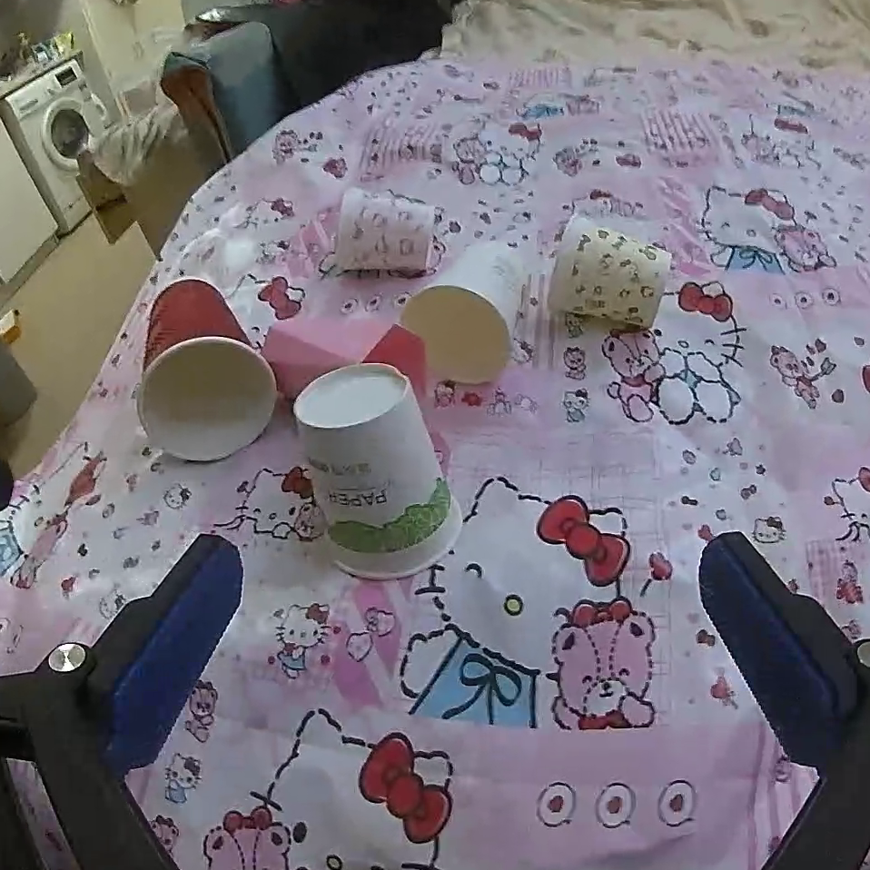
Input: Can you estimate how wide the small white paper cup at (x=610, y=273) actually is in mm? Just the number.
Output: 72
Input: Estimate the distance between the camera and the small white paper cup at (x=610, y=273). Report lengths in mm. Just the number.
Output: 344
Input: Estimate depth: the pink block at (x=302, y=347). Report lengths in mm. Just the number.
Output: 323
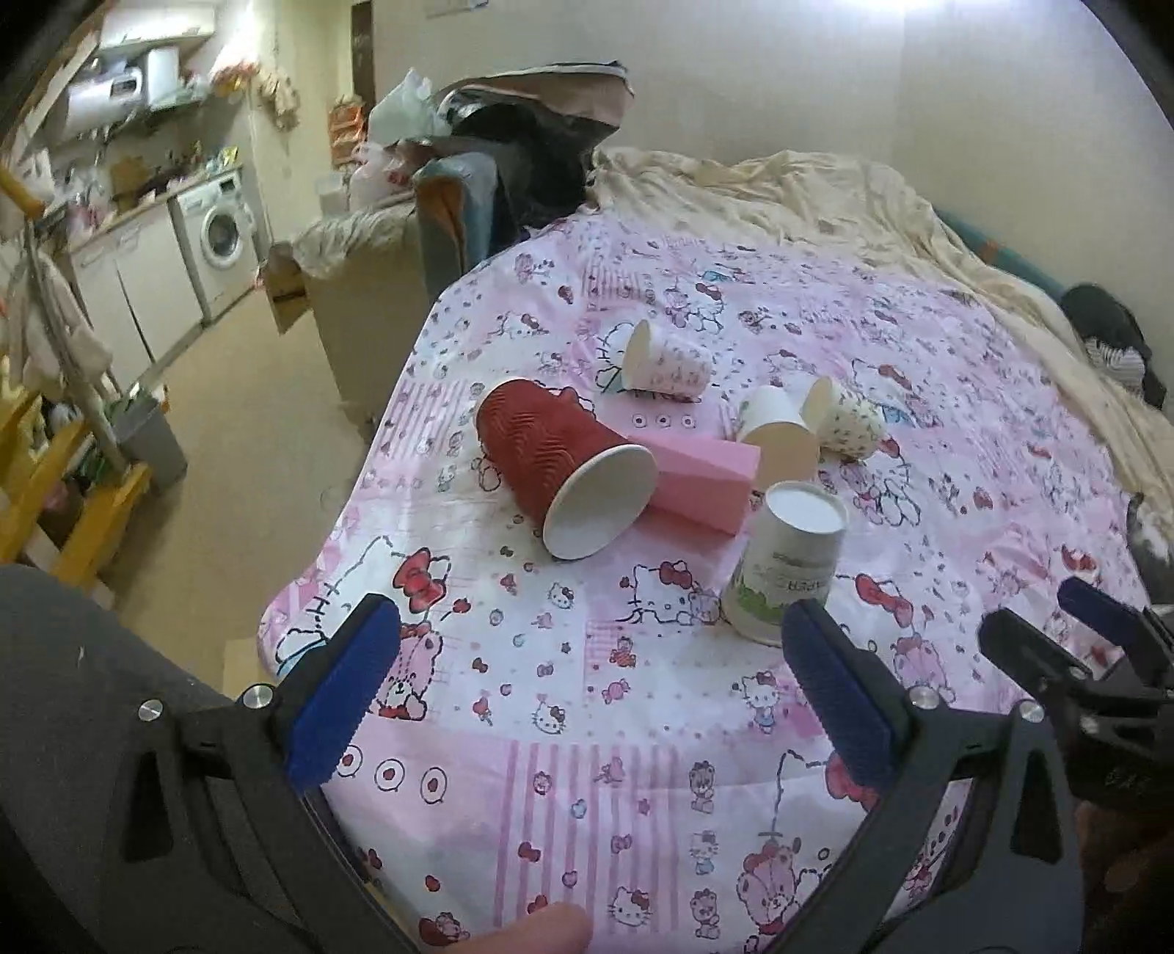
Input: Can you estimate how wide the red ribbed cup at (x=577, y=478) actually is in mm? Just the number.
Output: 73
Input: Estimate the distance between the camera and the red ribbed cup at (x=577, y=478). Report lengths in mm. Just the number.
Output: 248
Input: Estimate depth: the pink block. Report lengths in mm. Just the number.
Output: 298
